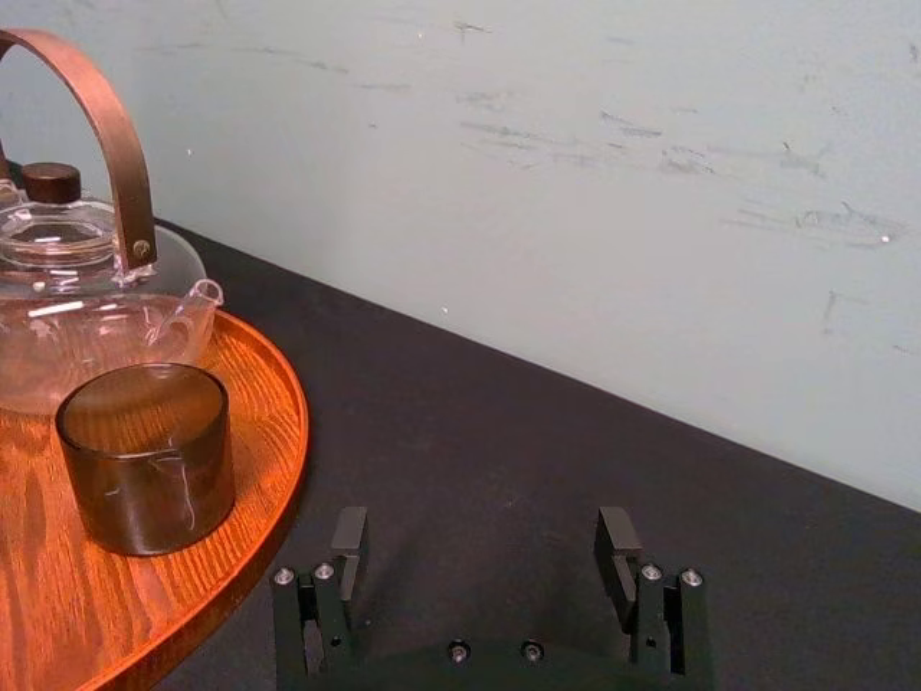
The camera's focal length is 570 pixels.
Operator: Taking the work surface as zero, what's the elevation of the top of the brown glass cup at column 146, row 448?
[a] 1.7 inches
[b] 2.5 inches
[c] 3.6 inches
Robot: [b] 2.5 inches
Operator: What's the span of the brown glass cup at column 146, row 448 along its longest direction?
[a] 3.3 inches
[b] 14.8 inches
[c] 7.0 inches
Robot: [a] 3.3 inches
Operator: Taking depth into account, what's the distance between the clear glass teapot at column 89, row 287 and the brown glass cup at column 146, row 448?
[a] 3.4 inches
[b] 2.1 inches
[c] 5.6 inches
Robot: [a] 3.4 inches
